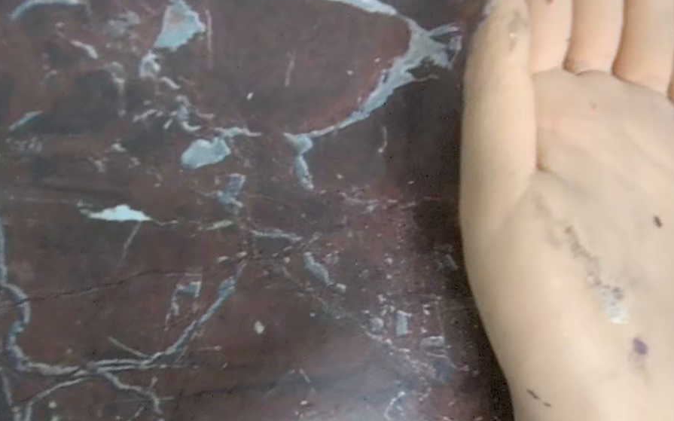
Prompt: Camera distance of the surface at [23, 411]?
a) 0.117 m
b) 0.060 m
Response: a

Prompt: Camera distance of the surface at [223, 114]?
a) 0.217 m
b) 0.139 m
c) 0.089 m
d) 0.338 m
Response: b

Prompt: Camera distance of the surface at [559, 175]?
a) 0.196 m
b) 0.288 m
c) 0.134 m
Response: c

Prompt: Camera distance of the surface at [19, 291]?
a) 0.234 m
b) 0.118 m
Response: b

